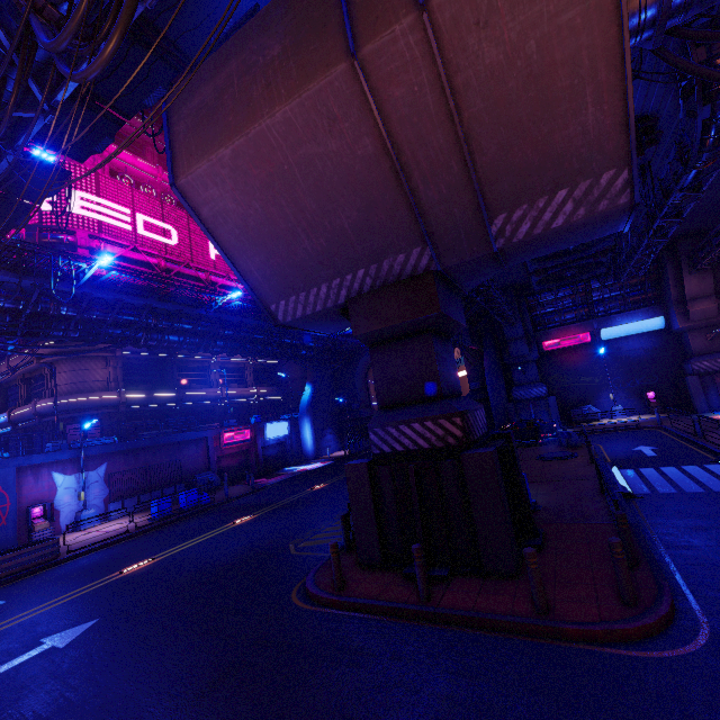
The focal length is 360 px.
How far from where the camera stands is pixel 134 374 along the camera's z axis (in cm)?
3209

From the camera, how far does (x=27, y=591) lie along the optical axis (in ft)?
41.2

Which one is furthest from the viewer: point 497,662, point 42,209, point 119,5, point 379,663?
point 42,209

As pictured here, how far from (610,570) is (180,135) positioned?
47.9 feet

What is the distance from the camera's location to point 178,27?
43.8 feet

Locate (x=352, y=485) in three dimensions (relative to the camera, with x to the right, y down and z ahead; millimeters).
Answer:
(-200, 3435, 9859)

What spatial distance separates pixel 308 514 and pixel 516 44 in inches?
676

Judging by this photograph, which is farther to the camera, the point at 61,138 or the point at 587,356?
the point at 587,356

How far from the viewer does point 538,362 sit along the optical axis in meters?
35.0

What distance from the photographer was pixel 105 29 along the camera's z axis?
7.13m

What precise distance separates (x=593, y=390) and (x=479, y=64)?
109 feet

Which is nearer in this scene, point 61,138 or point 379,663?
point 379,663

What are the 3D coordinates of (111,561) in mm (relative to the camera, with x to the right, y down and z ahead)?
(-9895, 8055, 14359)

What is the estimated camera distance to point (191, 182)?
9.56 metres

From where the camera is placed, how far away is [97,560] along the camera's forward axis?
14.8 metres

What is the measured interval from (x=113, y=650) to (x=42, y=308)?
1613cm

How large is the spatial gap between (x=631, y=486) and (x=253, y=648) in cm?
1351

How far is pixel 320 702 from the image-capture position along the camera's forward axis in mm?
5492

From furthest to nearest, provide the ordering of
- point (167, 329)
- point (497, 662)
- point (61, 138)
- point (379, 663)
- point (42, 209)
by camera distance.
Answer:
1. point (42, 209)
2. point (167, 329)
3. point (61, 138)
4. point (379, 663)
5. point (497, 662)

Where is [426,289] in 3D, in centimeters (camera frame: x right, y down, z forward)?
(179, -188, 965)

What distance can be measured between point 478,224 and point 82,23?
8.86 metres

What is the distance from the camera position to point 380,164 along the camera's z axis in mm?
8203

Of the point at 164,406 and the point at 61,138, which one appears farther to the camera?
the point at 164,406
